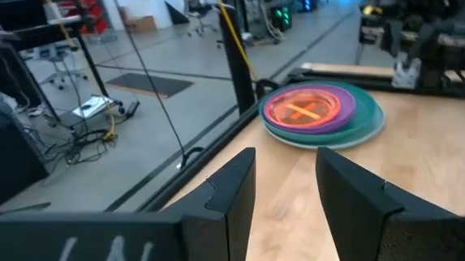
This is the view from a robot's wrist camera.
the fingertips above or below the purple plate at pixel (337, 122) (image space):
below
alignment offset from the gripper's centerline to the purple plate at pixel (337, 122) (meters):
right: 0.13 and down: 0.13
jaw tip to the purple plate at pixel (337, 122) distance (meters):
0.42
